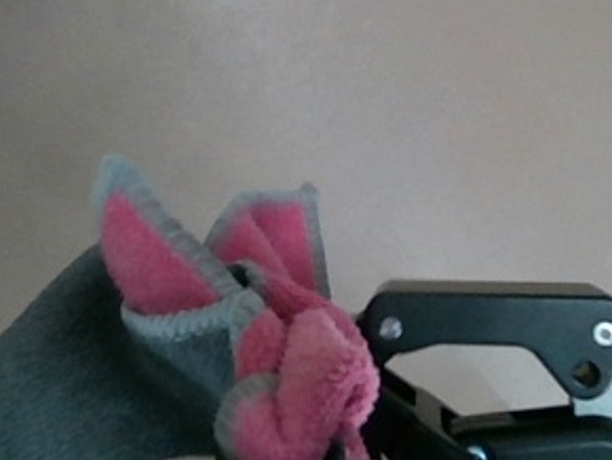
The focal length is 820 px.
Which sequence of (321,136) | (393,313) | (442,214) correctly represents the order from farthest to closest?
(442,214) → (321,136) → (393,313)

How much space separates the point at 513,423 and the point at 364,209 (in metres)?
0.39

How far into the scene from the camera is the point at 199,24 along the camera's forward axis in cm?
45.7

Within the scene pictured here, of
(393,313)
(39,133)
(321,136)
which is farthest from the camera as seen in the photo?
(321,136)

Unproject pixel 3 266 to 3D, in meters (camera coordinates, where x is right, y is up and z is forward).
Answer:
(-0.173, -0.020, 0.480)

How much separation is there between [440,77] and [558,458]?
1.309 ft

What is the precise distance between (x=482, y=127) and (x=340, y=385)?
507 millimetres

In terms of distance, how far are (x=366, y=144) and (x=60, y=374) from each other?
40.7 cm

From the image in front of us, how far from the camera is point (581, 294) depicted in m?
0.21

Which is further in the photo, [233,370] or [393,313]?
[393,313]

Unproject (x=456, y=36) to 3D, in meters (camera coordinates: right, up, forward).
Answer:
(0.105, 0.134, 0.554)

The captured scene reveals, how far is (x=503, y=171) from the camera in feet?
2.14

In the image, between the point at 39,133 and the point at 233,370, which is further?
the point at 39,133

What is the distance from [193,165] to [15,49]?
0.13 metres

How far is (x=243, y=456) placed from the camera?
0.436ft

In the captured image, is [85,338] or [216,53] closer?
[85,338]

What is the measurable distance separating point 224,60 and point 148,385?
33.3 centimetres

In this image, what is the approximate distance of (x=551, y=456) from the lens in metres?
0.20

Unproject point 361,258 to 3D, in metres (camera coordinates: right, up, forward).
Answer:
(0.043, -0.020, 0.623)

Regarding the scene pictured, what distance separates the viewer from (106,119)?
0.46 m

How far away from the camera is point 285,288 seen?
15.5 centimetres

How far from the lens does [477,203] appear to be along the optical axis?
657 millimetres

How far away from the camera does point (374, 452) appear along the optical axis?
0.21 meters
